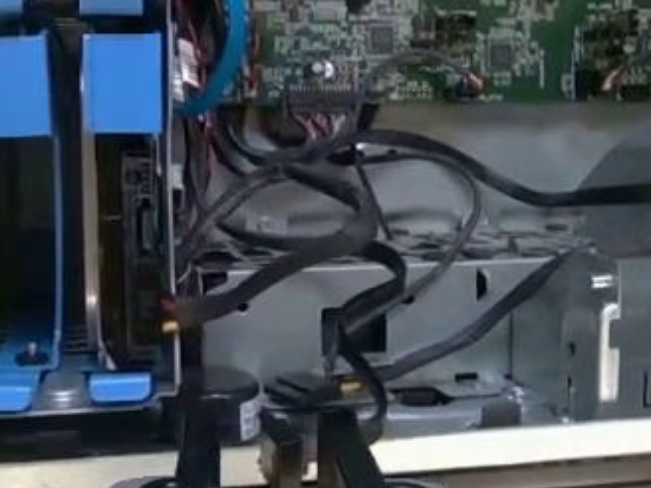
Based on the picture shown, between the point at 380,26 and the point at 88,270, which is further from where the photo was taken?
the point at 380,26

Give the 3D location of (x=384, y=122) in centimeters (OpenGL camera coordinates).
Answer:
(2.7, 5.8, -37.6)

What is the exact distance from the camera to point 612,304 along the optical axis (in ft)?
0.801

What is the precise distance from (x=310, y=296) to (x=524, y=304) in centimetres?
7.5

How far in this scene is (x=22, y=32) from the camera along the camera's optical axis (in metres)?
0.196

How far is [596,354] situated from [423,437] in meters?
0.061

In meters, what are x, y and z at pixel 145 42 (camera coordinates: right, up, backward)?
(-0.047, 0.053, -0.201)

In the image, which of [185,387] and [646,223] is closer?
[185,387]

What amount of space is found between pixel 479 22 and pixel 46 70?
236mm

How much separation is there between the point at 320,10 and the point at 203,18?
0.085 metres

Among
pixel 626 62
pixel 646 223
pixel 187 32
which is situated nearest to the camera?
pixel 187 32

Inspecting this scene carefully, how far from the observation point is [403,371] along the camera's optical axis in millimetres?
284

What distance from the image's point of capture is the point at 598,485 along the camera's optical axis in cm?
24.2

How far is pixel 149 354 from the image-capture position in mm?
214

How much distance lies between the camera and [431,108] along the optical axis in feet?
1.258

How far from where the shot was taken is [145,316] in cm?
21.0

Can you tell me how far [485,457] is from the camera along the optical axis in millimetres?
229
